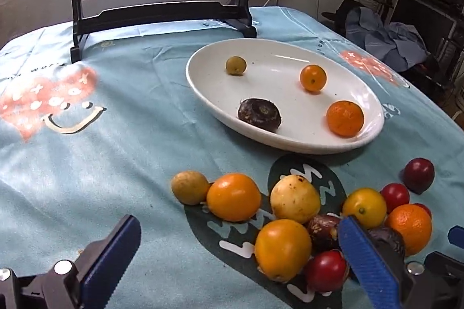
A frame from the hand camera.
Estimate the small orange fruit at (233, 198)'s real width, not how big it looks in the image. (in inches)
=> 1.5 inches.
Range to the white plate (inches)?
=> 14.8 inches.
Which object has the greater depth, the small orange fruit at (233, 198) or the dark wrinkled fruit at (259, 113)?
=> The dark wrinkled fruit.
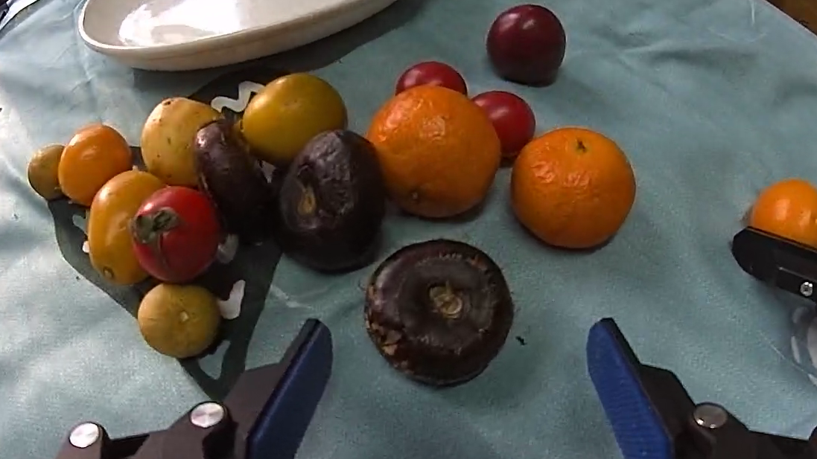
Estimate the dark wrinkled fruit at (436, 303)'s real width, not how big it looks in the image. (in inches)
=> 1.7 inches.
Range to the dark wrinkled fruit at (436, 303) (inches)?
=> 5.0 inches.
